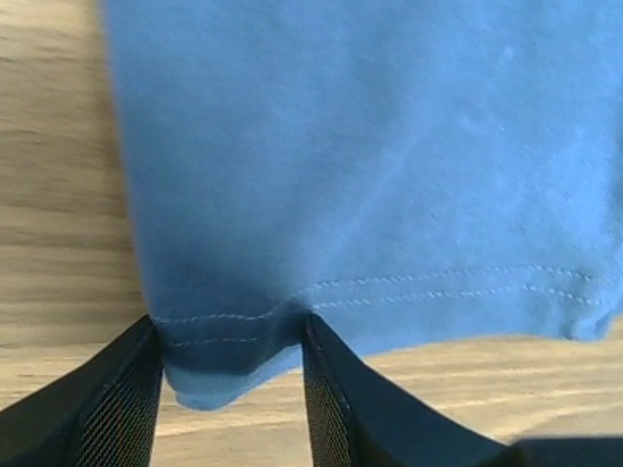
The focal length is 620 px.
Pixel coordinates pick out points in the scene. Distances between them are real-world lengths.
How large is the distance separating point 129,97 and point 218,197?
0.03 metres

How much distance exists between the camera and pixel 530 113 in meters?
0.13

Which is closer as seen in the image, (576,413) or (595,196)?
(595,196)

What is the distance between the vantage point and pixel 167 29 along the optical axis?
0.344ft

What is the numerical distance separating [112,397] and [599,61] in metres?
0.11

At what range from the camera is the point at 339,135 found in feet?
0.41

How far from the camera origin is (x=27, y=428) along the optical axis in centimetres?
7.8

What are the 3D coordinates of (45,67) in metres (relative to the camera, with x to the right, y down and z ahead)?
(-0.047, -0.030, 0.108)

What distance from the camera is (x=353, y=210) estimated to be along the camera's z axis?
0.14 m

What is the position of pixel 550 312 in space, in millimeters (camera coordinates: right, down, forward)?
(64, 21, 173)

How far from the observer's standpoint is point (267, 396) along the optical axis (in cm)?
17.9

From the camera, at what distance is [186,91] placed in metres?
0.11

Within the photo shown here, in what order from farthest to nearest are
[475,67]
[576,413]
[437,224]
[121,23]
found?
[576,413] > [437,224] > [475,67] > [121,23]

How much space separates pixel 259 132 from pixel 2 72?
4.8cm

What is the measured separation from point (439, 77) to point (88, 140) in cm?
6.9

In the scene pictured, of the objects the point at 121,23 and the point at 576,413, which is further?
the point at 576,413

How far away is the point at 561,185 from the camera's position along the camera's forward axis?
14.6 cm

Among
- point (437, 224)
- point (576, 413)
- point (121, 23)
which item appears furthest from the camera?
point (576, 413)

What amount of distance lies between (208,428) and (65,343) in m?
0.06

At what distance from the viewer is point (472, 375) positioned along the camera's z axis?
0.20 metres

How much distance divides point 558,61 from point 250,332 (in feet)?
0.29

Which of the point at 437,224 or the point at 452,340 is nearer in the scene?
the point at 437,224

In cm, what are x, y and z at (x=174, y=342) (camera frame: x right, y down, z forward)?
(-3.3, 2.6, 14.4)
